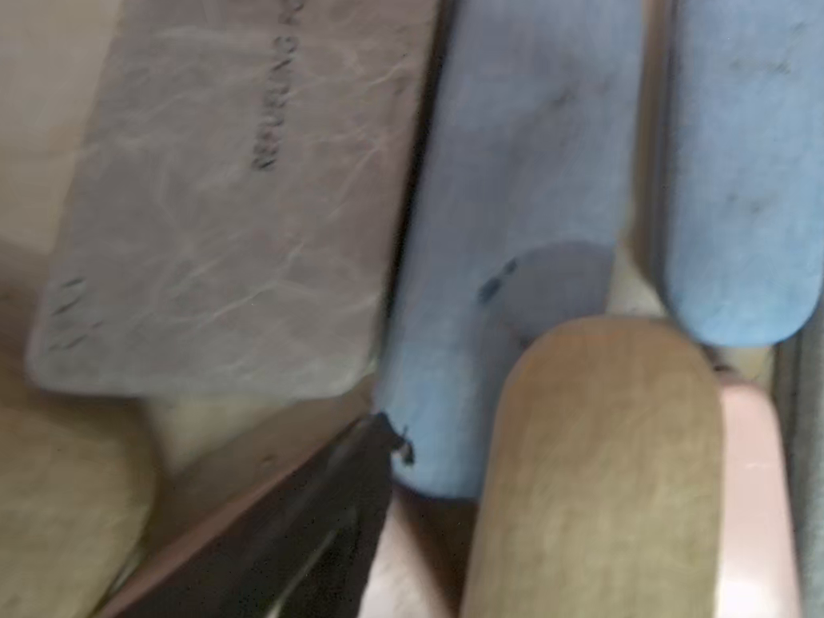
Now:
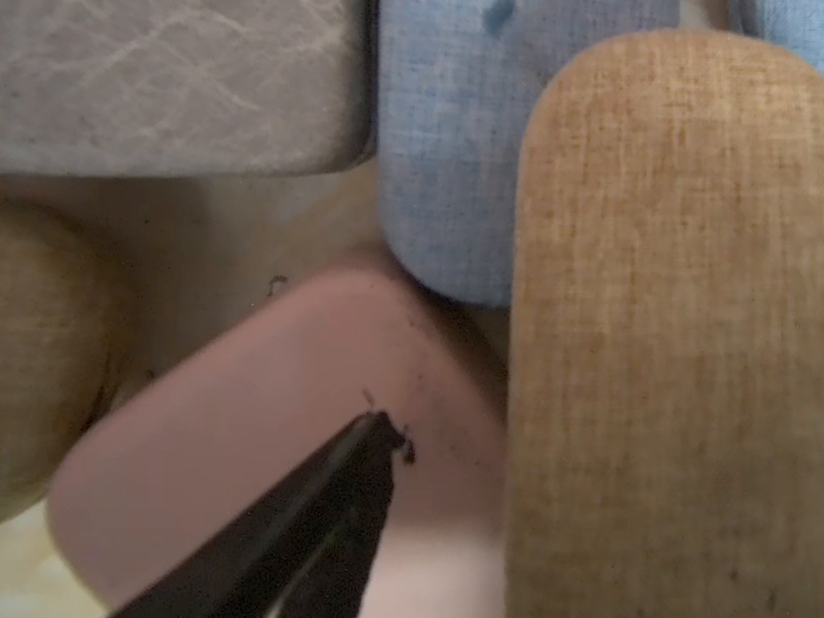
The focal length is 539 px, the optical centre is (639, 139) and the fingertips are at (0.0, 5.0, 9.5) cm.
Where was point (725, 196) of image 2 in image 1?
[633, 454]
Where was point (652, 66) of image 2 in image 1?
[595, 359]
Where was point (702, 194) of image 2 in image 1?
[618, 453]
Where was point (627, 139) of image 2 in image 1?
[574, 413]
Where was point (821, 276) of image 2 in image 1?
[689, 508]
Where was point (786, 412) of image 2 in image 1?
[658, 607]
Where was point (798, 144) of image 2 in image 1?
[682, 415]
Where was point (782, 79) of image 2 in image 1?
[676, 367]
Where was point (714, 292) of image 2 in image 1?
[620, 522]
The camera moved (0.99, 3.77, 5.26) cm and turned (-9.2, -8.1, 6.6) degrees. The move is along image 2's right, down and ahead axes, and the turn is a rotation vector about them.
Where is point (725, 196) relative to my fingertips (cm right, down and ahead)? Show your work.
In image 1: (633, 454)
Lens distortion: small, but non-square pixels can throw off triangulation
Depth ≈ 7.7 cm
Right of the camera = (x − centre x) × depth ÷ focal length = (725 − 639) × 7.7 ÷ 539 = 1.2 cm
Down from the camera = (y − centre y) × depth ÷ focal length = (196 − 139) × 7.7 ÷ 539 = 0.8 cm
From the fingertips = (right, down, depth) − fingertips = (1.2, 0.8, 7.7) − (0.0, 5.0, 9.5) = (1.2, -4.2, -1.8) cm
Between the fingers? no
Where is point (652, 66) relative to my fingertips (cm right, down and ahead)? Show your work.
In image 1: (595, 359)
Lens distortion: small, but non-square pixels can throw off triangulation
Depth ≈ 8.0 cm
Right of the camera = (x − centre x) × depth ÷ focal length = (652 − 639) × 8.0 ÷ 539 = 0.2 cm
Down from the camera = (y − centre y) × depth ÷ focal length = (66 − 139) × 8.0 ÷ 539 = -1.1 cm
From the fingertips = (right, down, depth) − fingertips = (0.2, -1.1, 8.0) − (0.0, 5.0, 9.5) = (0.2, -6.1, -1.5) cm
Between the fingers? no
